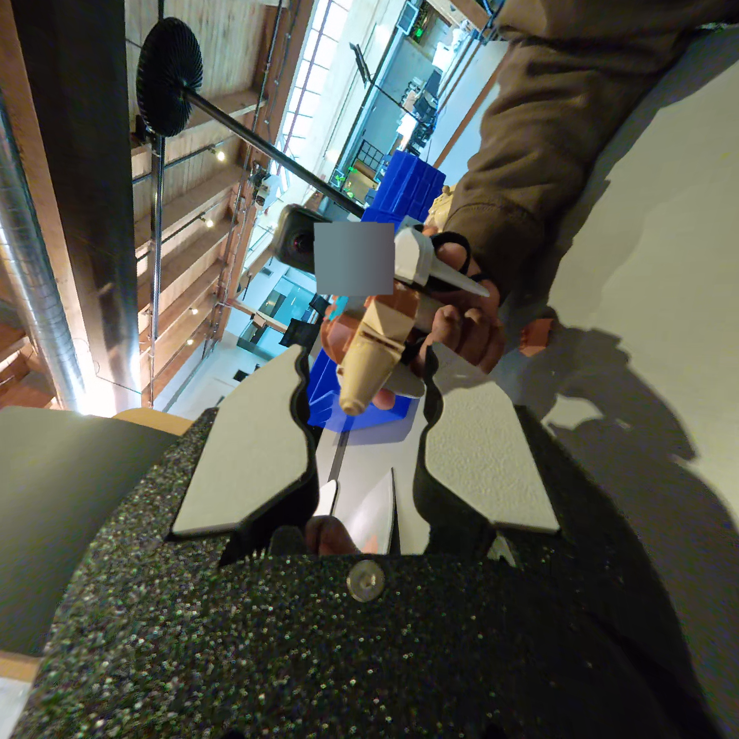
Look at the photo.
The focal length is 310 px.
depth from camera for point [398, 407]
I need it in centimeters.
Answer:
38.2 cm
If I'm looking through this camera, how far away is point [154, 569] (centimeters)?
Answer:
5.5 cm
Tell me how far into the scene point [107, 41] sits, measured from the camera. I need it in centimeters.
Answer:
155.6 cm
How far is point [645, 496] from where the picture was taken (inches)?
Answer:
5.5 in
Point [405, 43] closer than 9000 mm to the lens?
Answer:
Yes
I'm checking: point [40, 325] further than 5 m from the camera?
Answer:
No
